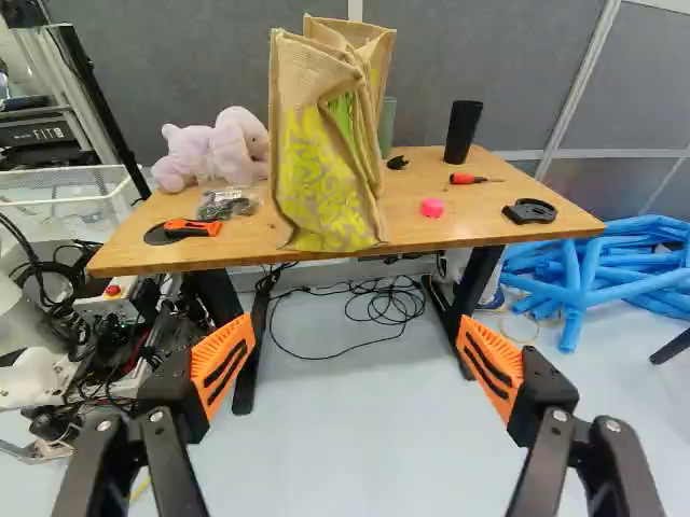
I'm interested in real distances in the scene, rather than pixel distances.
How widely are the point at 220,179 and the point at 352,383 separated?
0.846 meters

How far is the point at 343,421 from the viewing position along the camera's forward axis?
910 mm

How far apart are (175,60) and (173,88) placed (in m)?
0.082

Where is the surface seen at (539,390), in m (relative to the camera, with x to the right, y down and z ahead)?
(0.082, 0.054, 0.111)

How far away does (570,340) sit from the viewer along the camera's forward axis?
113.0cm

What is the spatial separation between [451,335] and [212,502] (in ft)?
3.358

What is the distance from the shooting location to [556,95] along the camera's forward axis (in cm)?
109.1

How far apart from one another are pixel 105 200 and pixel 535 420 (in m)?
0.885

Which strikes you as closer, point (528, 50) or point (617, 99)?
point (528, 50)

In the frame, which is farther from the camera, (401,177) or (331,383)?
(331,383)

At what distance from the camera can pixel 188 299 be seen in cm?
84.6

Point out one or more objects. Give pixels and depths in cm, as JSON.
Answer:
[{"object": "table", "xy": [432, 232], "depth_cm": 55.6}, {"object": "purple plush toy", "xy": [216, 149], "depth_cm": 62.3}, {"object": "bag", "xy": [329, 151], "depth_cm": 36.2}, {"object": "black cup", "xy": [463, 133], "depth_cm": 83.6}]

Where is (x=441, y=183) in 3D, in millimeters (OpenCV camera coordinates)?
(258, -248, 753)

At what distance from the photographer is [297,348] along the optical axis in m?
1.127

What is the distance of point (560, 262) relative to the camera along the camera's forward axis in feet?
4.558

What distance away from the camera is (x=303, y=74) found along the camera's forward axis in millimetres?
276

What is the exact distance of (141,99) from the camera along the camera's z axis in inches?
33.50

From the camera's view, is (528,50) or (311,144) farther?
(528,50)
